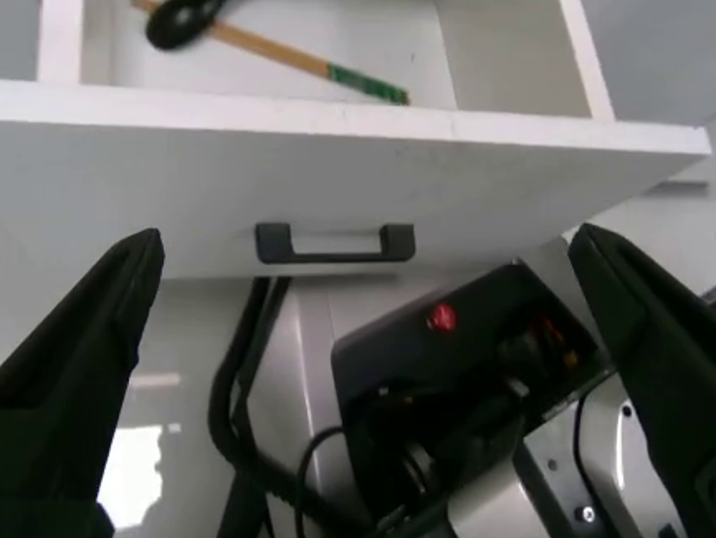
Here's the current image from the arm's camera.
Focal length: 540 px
<question>Figure out whether point (615, 310) or point (391, 50) is nearer the camera.</question>
<answer>point (615, 310)</answer>
<question>Tell me how far it is between point (412, 176) and point (391, 50).</question>
<answer>0.233 m</answer>
<question>Quick one: depth of point (639, 116)?</question>
<answer>0.675 m</answer>
<question>Please identify which of point (182, 416) and point (412, 176) is nearest the camera.</question>
<answer>point (412, 176)</answer>
<question>What's the depth to point (561, 338)?</question>
<answer>0.643 m</answer>
<question>What's the distance from my viewpoint to point (422, 124)?</question>
<answer>0.250 m</answer>
<question>dist point (561, 338) to point (615, 310)?</question>
<answer>0.567 m</answer>
